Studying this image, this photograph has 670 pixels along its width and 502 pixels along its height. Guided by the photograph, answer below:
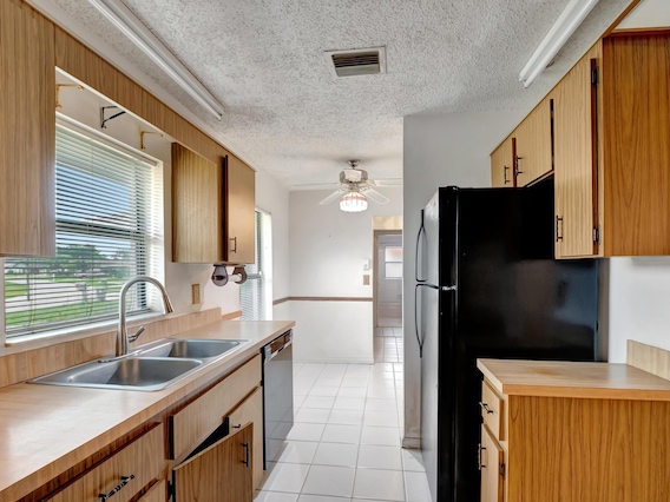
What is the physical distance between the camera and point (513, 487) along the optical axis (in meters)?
1.25

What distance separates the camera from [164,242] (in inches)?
91.2

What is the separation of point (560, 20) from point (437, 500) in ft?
7.47

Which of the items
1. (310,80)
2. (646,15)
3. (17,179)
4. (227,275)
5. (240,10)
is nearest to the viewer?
(17,179)

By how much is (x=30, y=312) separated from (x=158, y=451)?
86 centimetres

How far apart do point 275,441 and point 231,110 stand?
7.48 feet

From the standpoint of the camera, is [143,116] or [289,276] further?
[289,276]

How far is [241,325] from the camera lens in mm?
2602

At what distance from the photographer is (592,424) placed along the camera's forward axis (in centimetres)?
123

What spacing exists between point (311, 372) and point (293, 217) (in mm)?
2087

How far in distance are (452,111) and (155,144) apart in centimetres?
206

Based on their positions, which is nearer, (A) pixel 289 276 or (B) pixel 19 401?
(B) pixel 19 401

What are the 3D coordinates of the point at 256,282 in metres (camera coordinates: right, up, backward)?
(-0.93, -0.37, -4.20)

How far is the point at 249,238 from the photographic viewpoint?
286 centimetres

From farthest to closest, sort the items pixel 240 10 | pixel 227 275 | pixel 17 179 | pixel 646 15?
pixel 227 275 → pixel 240 10 → pixel 646 15 → pixel 17 179

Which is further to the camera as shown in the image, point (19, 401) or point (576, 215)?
point (576, 215)

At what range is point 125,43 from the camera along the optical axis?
67.7 inches

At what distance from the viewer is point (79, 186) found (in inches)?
70.3

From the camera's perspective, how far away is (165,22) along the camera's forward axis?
1.56 meters

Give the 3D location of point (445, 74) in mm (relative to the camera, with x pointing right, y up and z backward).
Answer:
(637, 1019, -2049)

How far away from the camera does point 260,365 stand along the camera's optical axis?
214 cm

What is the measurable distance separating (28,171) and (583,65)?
1945 mm

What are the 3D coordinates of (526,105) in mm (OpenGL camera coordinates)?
(1365, 1038, -2520)
